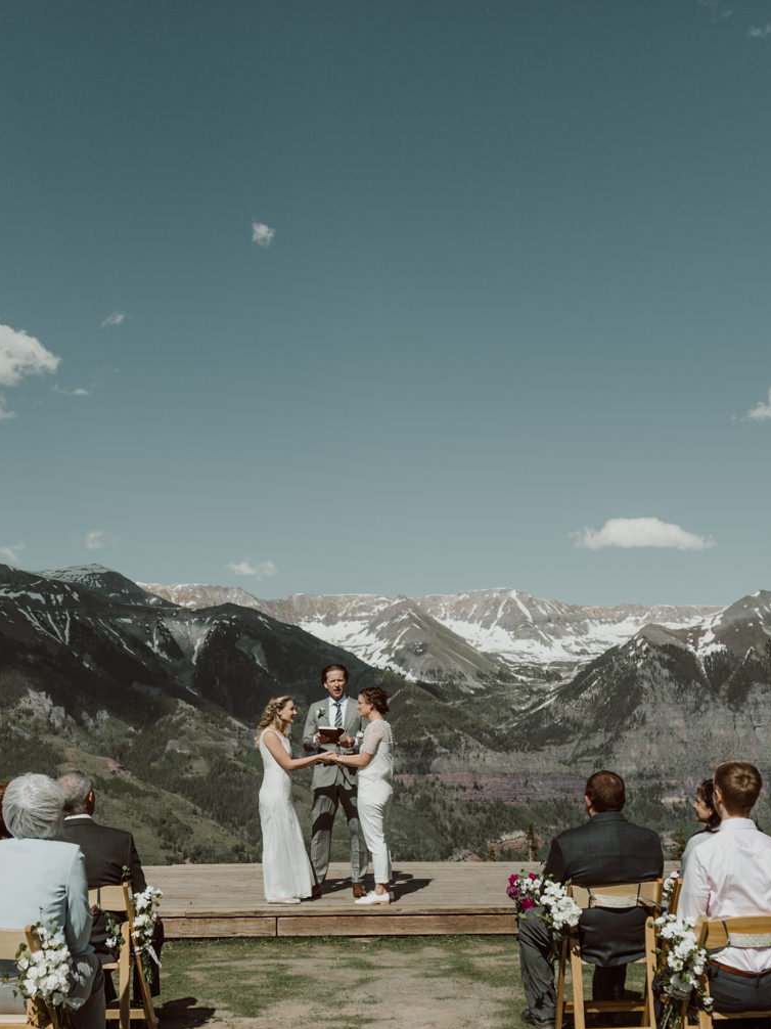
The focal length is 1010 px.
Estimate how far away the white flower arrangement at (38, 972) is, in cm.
492.2
